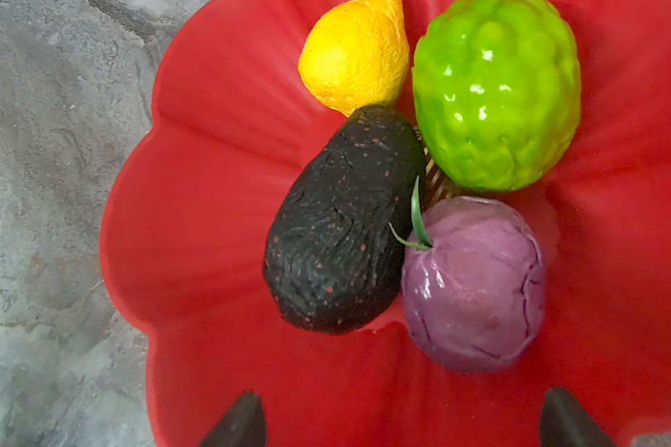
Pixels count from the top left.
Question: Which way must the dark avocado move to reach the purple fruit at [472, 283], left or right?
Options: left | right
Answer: right

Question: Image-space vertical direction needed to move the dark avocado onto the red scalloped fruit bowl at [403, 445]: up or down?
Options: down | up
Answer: down

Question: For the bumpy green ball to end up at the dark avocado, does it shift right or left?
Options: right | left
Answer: left

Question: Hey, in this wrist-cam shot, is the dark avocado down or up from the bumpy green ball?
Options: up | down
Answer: down

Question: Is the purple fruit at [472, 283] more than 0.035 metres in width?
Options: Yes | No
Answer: Yes

